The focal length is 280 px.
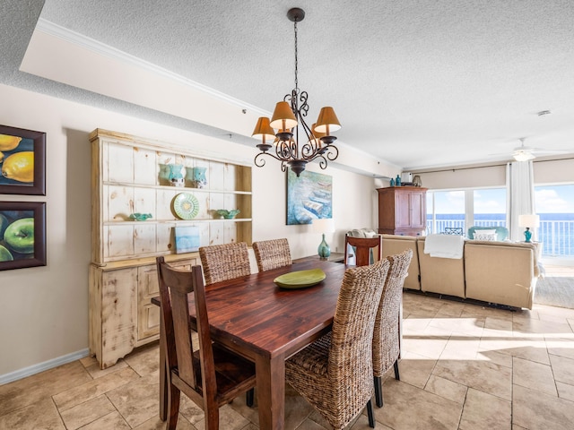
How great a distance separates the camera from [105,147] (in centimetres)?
240

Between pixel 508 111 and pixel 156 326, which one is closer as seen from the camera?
pixel 156 326

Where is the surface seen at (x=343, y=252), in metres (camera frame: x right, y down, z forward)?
(1.14, 0.76, 5.64)

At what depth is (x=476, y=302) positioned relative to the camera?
3713 mm

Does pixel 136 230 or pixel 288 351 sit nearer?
pixel 288 351

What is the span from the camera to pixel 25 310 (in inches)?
82.2

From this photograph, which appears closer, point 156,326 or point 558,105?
point 156,326

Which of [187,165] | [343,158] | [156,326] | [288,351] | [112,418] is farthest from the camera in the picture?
[343,158]

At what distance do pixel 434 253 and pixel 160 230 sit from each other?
344 centimetres

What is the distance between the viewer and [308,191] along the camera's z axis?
4.79 meters

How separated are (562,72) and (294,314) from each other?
3.24 metres

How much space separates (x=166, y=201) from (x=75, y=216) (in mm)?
797

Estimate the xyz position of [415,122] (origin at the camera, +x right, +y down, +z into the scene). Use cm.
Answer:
(181, -130, 389)

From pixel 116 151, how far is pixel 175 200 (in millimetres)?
700

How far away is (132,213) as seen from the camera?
262 cm

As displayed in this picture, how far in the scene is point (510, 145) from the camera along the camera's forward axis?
512cm

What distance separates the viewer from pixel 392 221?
661cm

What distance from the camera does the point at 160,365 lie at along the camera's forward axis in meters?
1.61

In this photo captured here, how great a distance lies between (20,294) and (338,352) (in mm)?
2359

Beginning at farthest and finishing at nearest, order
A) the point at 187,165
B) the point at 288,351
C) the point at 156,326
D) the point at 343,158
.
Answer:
the point at 343,158 > the point at 187,165 > the point at 156,326 > the point at 288,351

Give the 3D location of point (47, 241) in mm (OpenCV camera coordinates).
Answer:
(-1879, 207, 2168)

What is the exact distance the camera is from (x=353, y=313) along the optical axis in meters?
1.32

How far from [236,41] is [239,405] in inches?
99.8
